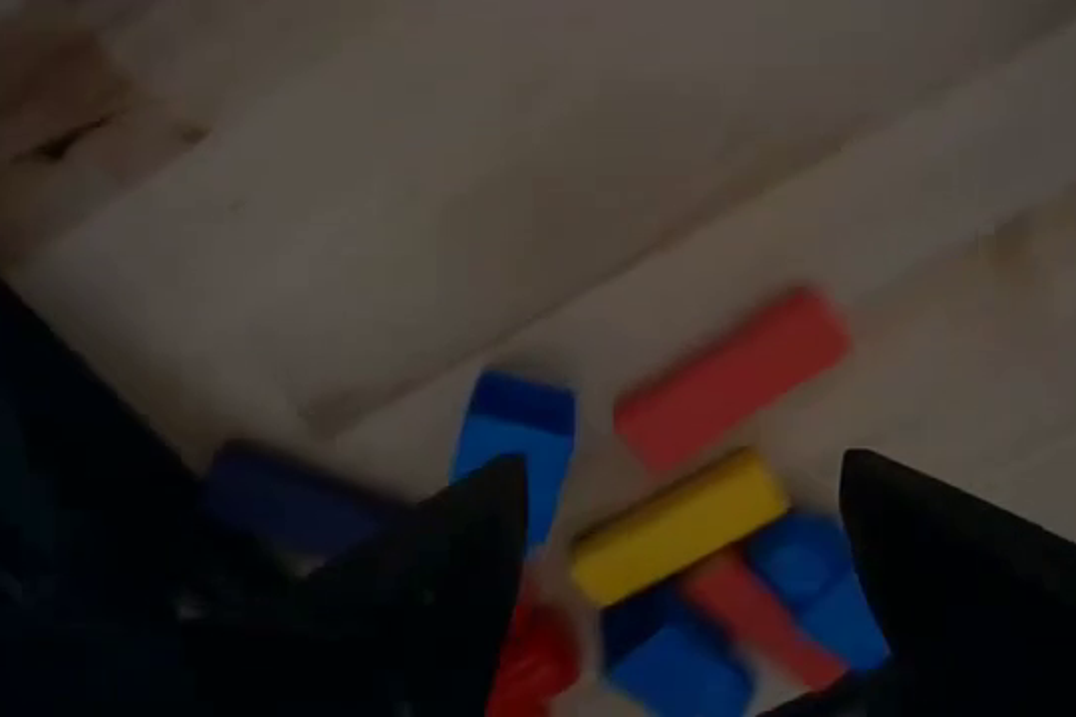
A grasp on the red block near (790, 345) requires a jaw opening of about 2.4 cm.
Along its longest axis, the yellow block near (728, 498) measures 7.6 cm.
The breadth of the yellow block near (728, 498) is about 2.6 cm.
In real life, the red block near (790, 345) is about 7.7 cm long.
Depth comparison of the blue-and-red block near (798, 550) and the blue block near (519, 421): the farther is the blue-and-red block.
